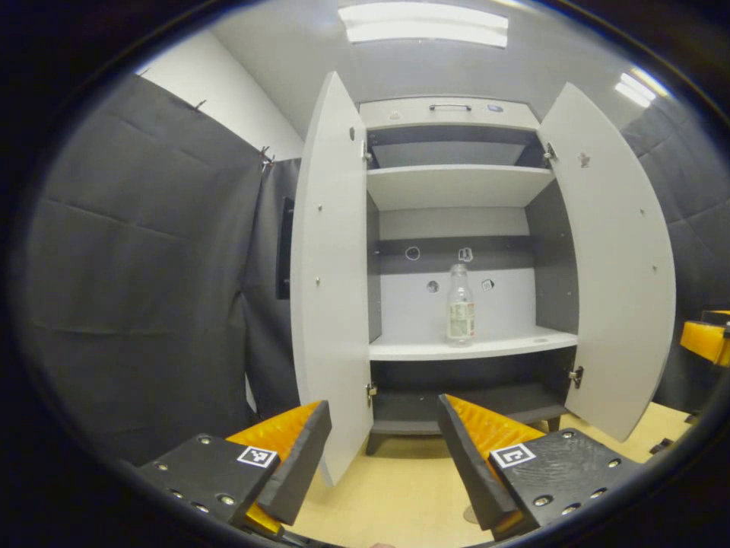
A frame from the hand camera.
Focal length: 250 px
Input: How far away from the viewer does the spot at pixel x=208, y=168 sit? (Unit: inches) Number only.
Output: 34.3
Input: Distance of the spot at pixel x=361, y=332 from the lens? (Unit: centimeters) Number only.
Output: 43.4
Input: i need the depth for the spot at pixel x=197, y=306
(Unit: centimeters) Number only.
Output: 80.8
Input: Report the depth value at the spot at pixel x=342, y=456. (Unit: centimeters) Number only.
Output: 27.5
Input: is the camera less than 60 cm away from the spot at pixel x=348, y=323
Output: Yes.
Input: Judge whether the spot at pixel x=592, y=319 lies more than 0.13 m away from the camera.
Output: Yes.
